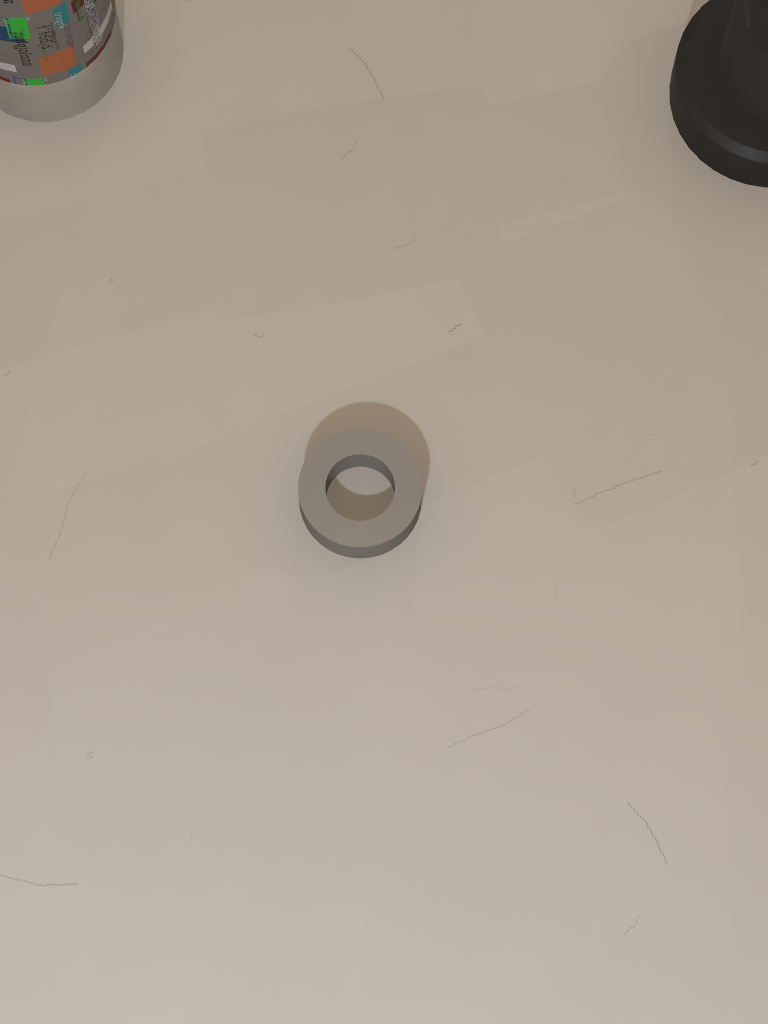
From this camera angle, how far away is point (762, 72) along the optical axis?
115.1 centimetres

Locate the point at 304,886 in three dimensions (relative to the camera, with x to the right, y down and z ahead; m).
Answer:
(-0.035, 0.167, 1.124)

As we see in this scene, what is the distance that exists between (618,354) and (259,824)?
279 millimetres

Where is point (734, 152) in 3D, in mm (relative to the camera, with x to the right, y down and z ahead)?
(165, -170, 1190)

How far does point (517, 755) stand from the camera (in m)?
1.140

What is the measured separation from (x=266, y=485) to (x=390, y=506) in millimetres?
63

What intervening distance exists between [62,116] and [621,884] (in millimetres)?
455

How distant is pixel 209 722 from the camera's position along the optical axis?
1.145m

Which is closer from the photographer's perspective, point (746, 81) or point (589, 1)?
point (746, 81)

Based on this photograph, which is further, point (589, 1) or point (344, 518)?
point (589, 1)

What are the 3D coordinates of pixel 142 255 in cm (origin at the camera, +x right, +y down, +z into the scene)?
(-11.6, -12.3, 120.9)

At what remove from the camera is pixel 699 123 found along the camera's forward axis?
1.194m

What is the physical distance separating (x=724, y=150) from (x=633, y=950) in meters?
0.376

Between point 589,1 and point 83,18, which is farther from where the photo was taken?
point 589,1

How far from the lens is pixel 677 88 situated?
120.2cm

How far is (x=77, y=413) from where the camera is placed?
1.186 m

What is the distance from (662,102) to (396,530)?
10.20 inches

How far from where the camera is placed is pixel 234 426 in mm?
1185

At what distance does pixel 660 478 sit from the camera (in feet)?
3.864

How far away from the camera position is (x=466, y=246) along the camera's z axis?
3.972 ft

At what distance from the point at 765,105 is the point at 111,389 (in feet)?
1.097
